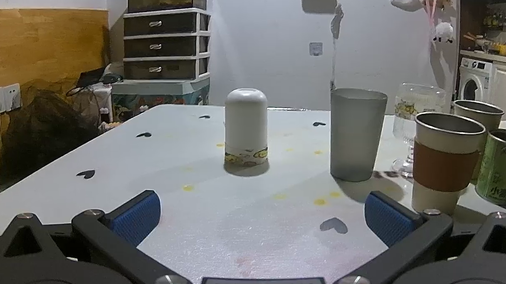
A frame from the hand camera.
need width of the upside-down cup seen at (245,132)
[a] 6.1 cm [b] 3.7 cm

a

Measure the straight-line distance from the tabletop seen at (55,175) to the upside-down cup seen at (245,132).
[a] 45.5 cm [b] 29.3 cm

b

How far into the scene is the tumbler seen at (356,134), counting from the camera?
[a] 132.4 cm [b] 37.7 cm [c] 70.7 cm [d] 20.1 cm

b

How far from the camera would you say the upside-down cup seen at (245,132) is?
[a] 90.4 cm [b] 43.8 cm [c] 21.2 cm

b

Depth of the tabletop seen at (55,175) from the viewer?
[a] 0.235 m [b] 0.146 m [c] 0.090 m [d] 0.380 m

d

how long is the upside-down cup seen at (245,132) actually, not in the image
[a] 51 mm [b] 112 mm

b

